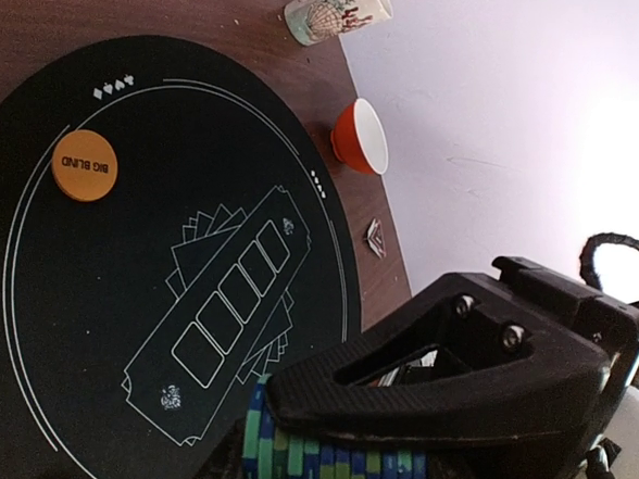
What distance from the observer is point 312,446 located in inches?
2.74

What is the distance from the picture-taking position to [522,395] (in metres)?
0.07

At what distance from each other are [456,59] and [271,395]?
710mm

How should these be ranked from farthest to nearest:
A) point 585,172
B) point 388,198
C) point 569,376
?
point 388,198 > point 585,172 > point 569,376

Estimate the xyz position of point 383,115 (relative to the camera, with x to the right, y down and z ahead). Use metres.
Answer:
(0.127, -0.252, 0.706)

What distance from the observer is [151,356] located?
8.93 inches

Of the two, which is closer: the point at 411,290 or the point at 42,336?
the point at 42,336

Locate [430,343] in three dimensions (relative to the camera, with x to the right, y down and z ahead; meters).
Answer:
(0.035, 0.033, 0.109)

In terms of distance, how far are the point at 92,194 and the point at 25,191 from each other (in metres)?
0.05

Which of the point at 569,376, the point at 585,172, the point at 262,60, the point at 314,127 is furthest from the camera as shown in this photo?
the point at 585,172

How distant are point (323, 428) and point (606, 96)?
0.74 m

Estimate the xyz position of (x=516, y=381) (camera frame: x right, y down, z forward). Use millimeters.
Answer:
(43, 31, 68)

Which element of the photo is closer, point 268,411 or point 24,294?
point 268,411

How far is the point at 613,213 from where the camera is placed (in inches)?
21.13

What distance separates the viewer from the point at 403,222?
0.74 m

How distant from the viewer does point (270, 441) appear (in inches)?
2.77

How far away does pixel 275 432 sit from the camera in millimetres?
72

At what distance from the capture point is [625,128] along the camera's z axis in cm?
48.8

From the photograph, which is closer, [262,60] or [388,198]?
[262,60]

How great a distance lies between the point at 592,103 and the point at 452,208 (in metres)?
0.35

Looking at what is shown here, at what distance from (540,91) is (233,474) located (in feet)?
2.37

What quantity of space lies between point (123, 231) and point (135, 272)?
0.094ft

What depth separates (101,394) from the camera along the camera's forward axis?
7.38 inches
